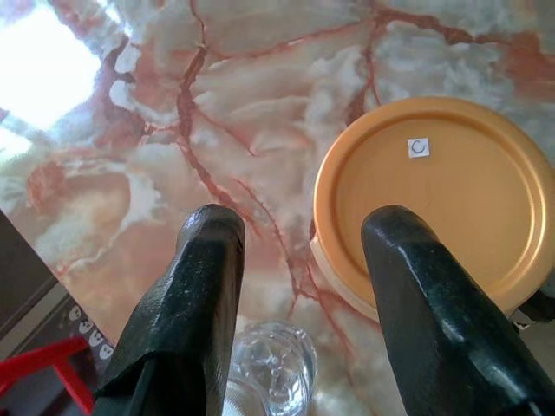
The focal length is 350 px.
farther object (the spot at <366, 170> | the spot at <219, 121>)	The spot at <219, 121>.
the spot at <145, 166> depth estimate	290 mm.
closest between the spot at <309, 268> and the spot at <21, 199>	The spot at <309, 268>.
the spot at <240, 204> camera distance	267 mm.
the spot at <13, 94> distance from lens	340 mm.
